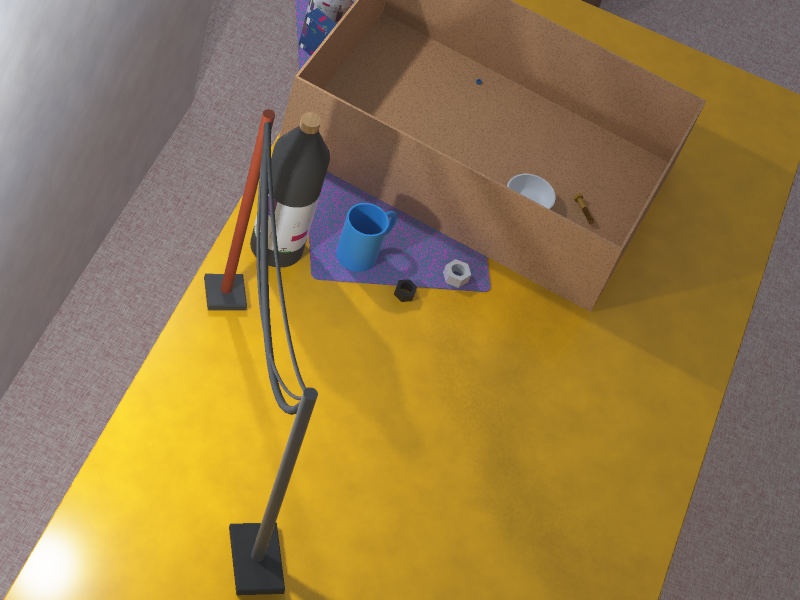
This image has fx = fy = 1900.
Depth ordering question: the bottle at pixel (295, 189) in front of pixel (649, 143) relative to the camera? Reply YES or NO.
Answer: YES
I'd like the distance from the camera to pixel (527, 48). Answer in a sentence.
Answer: The camera's distance to pixel (527, 48) comes out to 11.0 feet.
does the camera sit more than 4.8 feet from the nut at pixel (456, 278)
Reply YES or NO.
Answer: YES
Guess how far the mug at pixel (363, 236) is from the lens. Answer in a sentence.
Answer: The depth of the mug at pixel (363, 236) is 9.9 feet.
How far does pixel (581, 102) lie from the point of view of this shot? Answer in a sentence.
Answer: In this image, the depth of pixel (581, 102) is roughly 11.1 feet.
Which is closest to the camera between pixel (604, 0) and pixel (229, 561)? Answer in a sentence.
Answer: In the depth comparison of pixel (604, 0) and pixel (229, 561), the closer one is pixel (229, 561).
